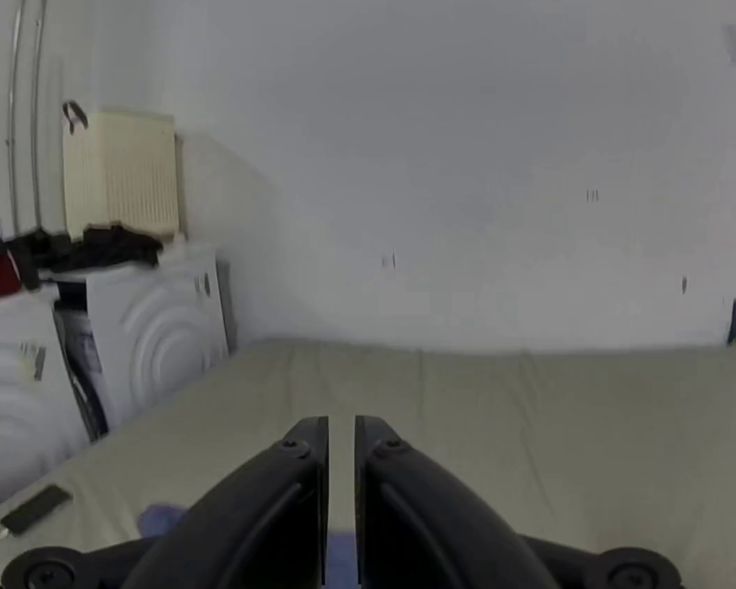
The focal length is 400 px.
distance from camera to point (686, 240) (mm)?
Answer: The camera is 721 millimetres from point (686, 240).
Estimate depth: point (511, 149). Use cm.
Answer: I'd say 80.6 centimetres.
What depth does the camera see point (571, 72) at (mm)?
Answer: I'd say 712 millimetres.
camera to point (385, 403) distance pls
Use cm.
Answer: 76.0 centimetres.
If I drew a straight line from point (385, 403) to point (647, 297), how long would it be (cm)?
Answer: About 65.2 centimetres apart.
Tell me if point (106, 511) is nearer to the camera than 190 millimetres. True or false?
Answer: false
